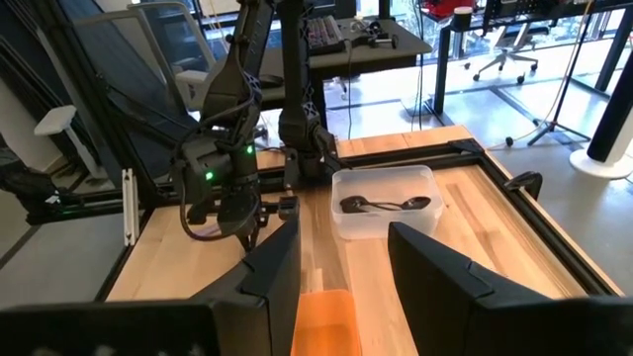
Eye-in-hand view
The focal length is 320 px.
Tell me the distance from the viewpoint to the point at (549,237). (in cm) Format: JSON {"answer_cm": 51.1}
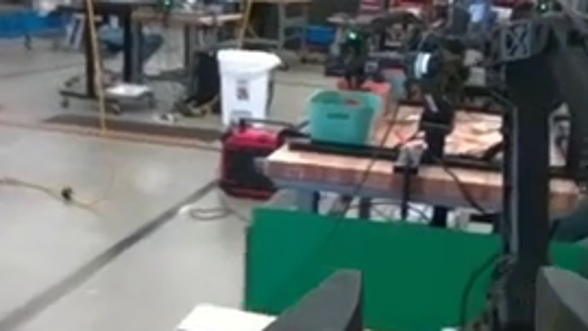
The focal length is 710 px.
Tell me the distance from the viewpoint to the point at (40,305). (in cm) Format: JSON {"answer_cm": 292.6}
